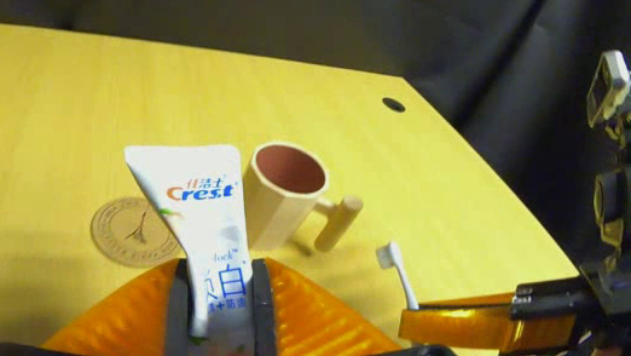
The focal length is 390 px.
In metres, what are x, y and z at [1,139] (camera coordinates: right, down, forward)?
(-0.348, -0.030, 0.331)

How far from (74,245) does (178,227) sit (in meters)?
0.258

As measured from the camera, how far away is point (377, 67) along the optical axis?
82.3 centimetres

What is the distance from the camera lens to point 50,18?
1.588 feet

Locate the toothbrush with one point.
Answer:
(394, 260)

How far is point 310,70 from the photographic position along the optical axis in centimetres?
75.7

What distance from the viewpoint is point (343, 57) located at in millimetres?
774

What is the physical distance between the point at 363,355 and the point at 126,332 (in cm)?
6.3

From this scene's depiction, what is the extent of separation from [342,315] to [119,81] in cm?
51.8

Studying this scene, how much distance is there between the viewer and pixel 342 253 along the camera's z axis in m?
0.447

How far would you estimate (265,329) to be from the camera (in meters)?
0.102

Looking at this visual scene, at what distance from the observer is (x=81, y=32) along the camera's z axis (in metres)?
0.532

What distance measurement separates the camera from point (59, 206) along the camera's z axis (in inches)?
12.76

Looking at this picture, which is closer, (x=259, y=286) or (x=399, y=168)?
(x=259, y=286)

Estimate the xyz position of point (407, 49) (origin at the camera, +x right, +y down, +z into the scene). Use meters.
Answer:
(0.215, -0.308, 0.800)

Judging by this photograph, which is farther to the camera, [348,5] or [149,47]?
[348,5]

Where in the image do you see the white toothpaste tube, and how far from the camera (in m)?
(194, 206), 0.127 m

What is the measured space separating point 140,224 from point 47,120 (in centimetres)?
19.8

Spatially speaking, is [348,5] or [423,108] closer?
[348,5]
